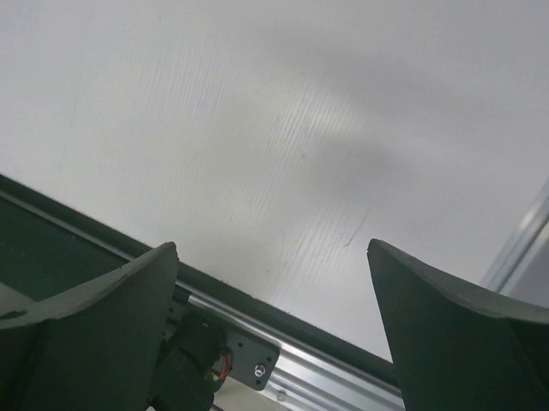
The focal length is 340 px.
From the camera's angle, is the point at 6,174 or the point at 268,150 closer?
the point at 268,150

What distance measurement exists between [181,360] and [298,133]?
251 mm

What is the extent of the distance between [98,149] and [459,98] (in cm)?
40.3

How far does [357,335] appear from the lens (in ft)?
1.281

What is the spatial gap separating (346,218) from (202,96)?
0.204 metres

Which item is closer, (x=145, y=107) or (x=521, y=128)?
(x=521, y=128)

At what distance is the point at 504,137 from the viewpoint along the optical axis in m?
0.307

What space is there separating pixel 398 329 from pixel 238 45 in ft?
1.050

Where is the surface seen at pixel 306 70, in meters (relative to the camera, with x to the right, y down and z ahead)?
(0.031, -0.140, 0.333)

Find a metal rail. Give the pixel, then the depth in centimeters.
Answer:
[283,343], 41.9 centimeters

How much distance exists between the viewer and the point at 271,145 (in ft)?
1.180

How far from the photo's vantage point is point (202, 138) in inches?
14.76

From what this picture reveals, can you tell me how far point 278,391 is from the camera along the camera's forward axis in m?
0.437

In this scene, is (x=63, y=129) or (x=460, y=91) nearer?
(x=460, y=91)

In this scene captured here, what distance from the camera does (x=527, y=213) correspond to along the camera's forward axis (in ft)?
1.044

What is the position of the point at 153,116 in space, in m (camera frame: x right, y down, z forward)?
(-0.139, -0.107, 0.382)

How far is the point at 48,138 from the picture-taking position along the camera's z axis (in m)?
0.421

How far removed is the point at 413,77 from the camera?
31.3 centimetres
